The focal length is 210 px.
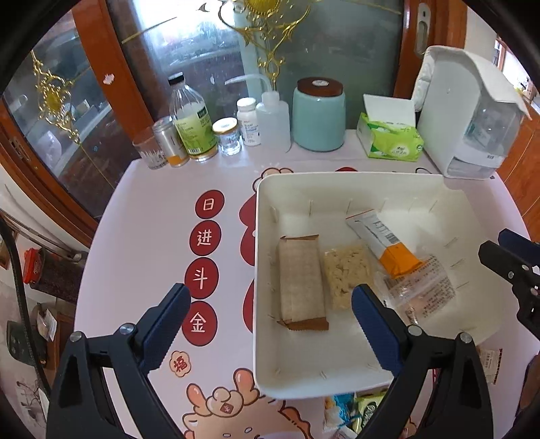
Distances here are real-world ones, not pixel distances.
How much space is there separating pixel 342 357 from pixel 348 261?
0.123 m

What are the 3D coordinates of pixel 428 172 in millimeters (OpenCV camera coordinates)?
(351, -125, 346)

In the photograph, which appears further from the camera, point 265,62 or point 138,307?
point 265,62

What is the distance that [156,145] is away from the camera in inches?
15.11

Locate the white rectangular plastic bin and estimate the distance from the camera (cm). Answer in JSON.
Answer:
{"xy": [267, 344], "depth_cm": 17.7}

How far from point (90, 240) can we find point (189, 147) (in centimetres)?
99.5

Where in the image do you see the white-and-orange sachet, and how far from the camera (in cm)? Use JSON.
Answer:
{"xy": [385, 243], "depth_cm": 23.9}

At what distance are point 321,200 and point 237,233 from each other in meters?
0.136

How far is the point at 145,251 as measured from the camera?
32.2 cm

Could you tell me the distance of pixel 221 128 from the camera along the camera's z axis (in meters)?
0.377

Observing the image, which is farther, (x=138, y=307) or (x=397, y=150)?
(x=397, y=150)

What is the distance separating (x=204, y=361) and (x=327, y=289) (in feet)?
0.626

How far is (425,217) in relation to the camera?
0.952 ft

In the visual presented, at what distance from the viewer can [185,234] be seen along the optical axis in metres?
0.330

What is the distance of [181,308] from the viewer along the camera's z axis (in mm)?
93

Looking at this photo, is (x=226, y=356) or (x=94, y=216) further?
(x=94, y=216)

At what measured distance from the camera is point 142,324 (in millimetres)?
68

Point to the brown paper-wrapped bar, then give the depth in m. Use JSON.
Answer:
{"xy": [300, 282], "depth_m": 0.252}

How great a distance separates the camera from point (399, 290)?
209 millimetres

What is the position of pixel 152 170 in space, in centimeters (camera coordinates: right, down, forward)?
(-28.8, -14.5, 44.0)
